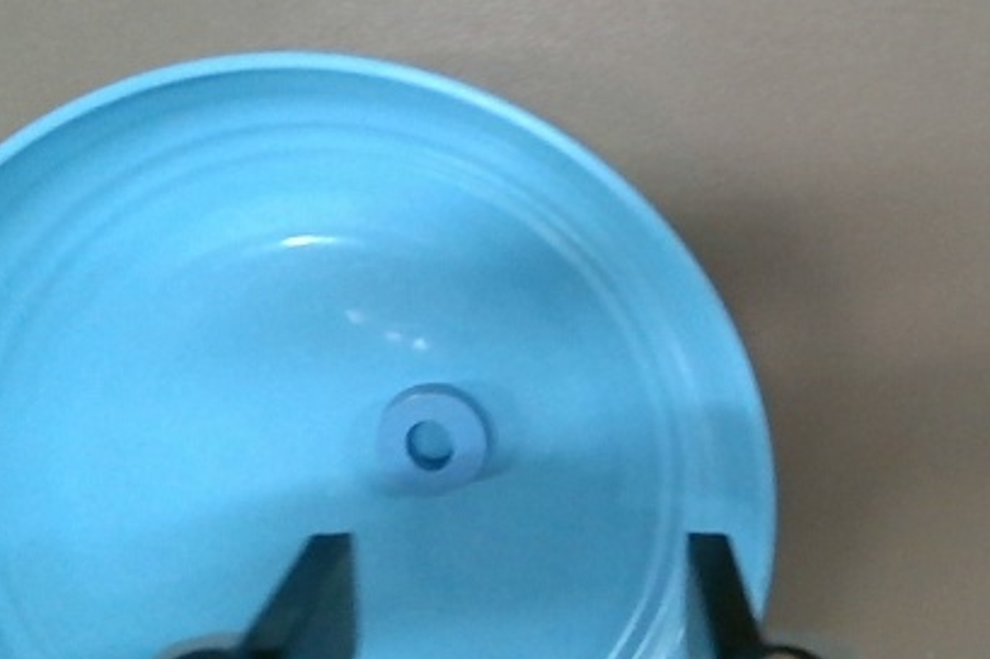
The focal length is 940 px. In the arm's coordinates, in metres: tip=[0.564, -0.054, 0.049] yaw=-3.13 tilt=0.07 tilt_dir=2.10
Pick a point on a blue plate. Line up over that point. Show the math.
Blue plate: pixel (35, 359)
Where the gripper would land: (523, 466)
Error right in the picture ≈ -0.105 m
Error up in the picture ≈ 0.029 m
Picture right, in the arm's axes = (cos(yaw), sin(yaw)) = (cos(-3.13), sin(-3.13)) = (-1.000, -0.012)
Picture up, in the arm's axes = (-sin(yaw), cos(yaw)) = (0.012, -1.000)
Move = error right * picture right + error up * picture up = -0.105 * (-1.000, -0.012) + 0.029 * (0.012, -1.000) = (0.105, -0.028) m
Goal = tip + move = (0.564, -0.054) + (0.105, -0.028) = (0.669, -0.082) m
Length of the move = sqrt(0.105^2 + (-0.028)^2) = 0.109 m
Already lined up (within 0.02 m)? 0.109 >= 0.02, so no
